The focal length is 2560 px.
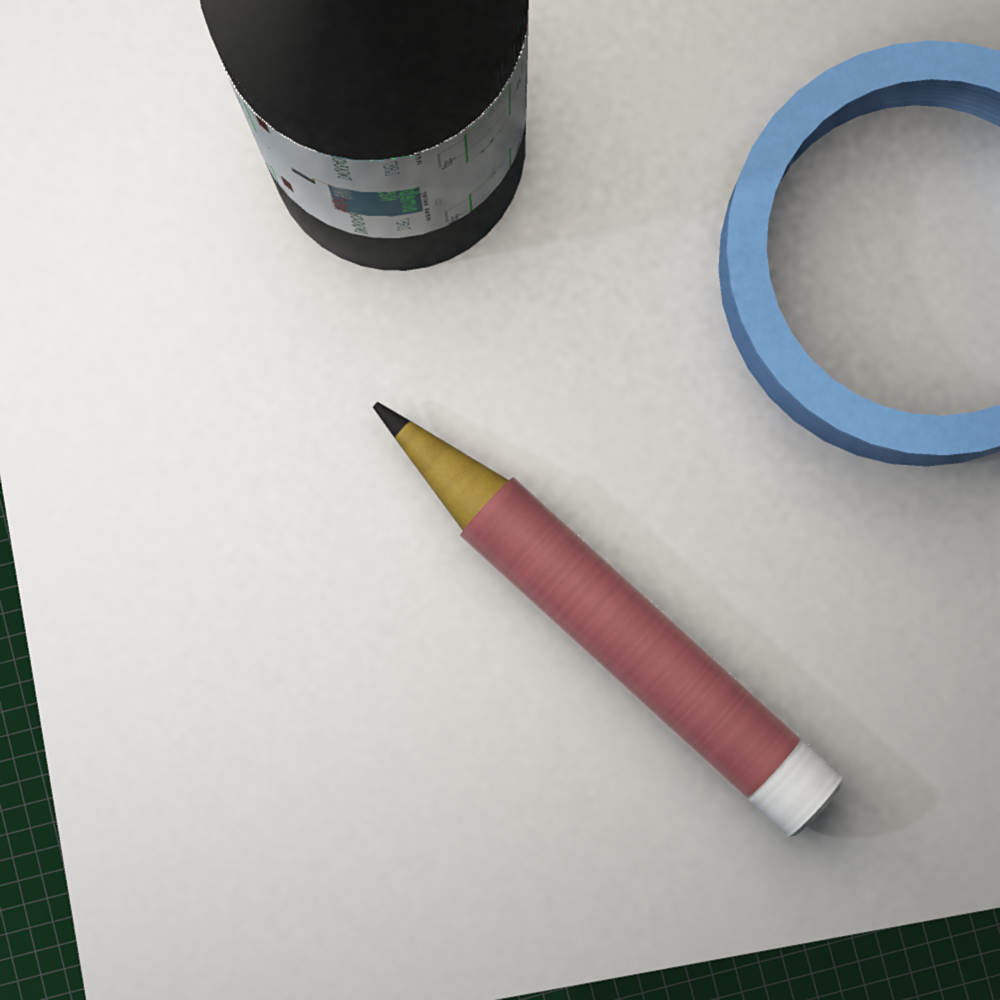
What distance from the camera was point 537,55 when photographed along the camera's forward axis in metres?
0.600

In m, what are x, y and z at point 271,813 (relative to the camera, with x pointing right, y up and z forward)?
(-0.052, -0.072, 0.585)

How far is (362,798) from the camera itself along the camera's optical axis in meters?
0.585

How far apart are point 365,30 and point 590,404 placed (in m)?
0.177

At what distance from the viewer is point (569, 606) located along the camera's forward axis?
0.571m

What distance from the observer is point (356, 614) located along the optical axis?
58.9 cm

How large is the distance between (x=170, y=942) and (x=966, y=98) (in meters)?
0.265

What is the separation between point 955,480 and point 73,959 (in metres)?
1.350

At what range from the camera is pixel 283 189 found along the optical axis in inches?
21.92

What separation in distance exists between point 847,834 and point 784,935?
2.7 centimetres

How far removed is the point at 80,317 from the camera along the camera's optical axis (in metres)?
0.595

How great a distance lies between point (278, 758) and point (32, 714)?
4.263ft

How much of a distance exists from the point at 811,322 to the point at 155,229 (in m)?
0.154

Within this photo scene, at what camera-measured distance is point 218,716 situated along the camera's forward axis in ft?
1.925

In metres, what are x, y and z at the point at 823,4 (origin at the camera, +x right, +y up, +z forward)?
(0.076, 0.116, 0.601)

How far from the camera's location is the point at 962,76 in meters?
0.575

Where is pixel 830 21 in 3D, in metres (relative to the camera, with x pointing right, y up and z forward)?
(0.077, 0.112, 0.601)

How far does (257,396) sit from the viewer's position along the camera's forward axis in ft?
1.947
